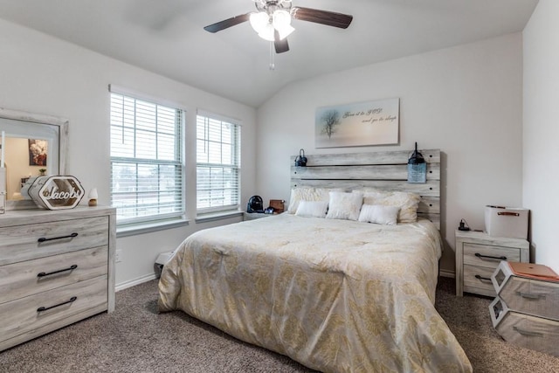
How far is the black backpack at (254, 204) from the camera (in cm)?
440.6
